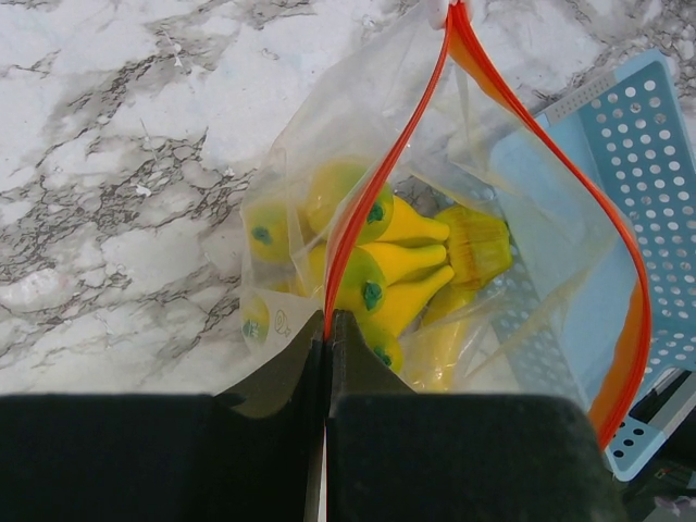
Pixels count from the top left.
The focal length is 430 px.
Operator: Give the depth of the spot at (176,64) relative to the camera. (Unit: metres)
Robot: The spot at (176,64) sits about 0.272 metres away.
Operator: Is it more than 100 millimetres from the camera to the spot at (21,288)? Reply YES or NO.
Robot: YES.
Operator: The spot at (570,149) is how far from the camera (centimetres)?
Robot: 41.7 centimetres, roughly.
